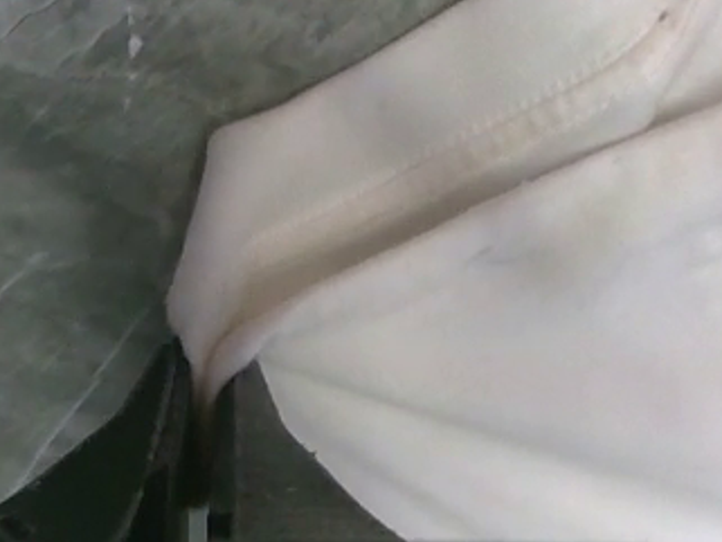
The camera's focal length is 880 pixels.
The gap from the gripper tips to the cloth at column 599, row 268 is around 75 millimeters.
